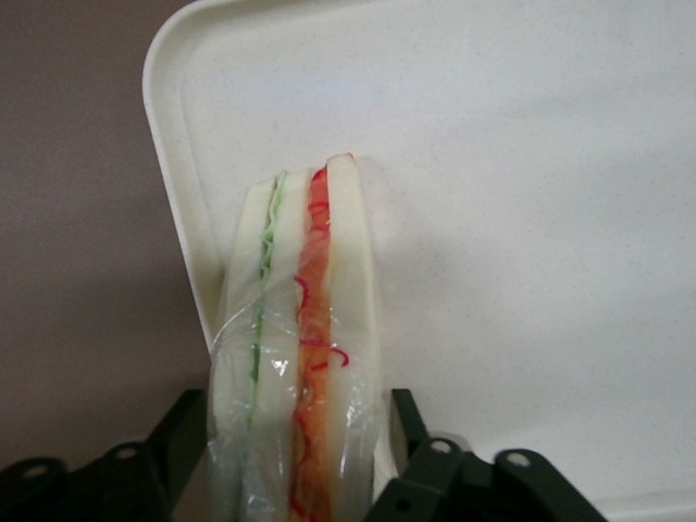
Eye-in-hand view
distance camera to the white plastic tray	17.8 centimeters
